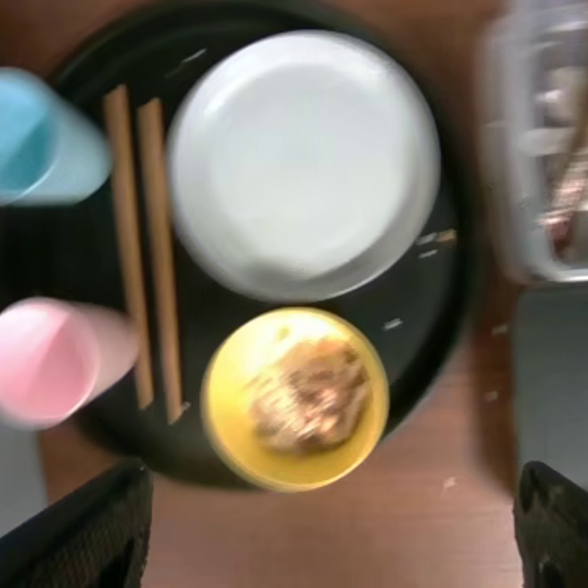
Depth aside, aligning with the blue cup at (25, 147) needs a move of 21.2 centimeters to the left and 1.2 centimeters up.
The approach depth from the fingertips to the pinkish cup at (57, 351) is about 23.5 centimeters.
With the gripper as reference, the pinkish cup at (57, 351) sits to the left.
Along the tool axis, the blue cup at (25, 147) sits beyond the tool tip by 29.7 centimeters.
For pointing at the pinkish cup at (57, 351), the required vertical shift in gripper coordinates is down.
